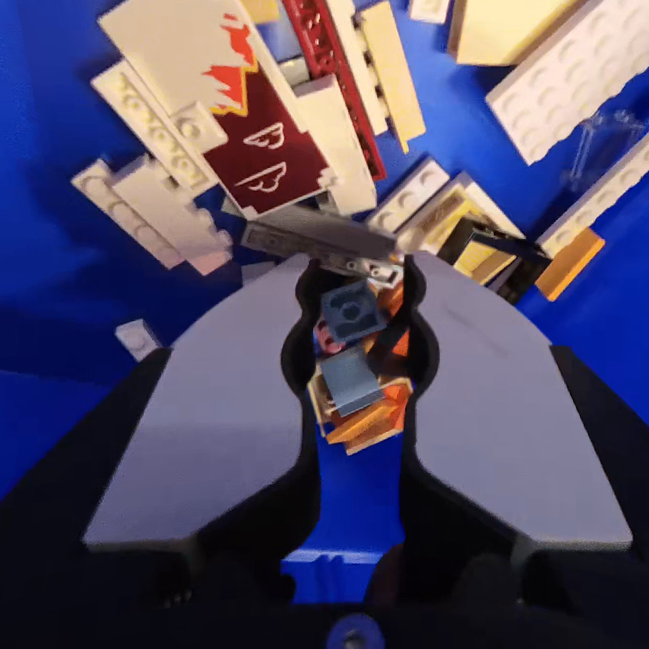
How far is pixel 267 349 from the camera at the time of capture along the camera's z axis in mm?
96

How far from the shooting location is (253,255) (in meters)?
0.15

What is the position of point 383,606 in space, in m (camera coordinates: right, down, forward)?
(0.007, 0.029, 0.055)

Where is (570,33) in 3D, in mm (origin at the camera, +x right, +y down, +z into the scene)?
(55, -65, 103)

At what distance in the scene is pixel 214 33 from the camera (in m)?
0.10

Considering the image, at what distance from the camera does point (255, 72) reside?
105 millimetres

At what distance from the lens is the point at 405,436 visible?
0.08 m

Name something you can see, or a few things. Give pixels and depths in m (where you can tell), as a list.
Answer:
- grey plate (318,241)
- small grey-blue tile (348,314): 0.149 m

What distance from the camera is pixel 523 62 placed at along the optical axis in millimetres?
108

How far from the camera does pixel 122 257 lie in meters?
0.14

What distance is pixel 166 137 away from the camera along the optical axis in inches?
4.58
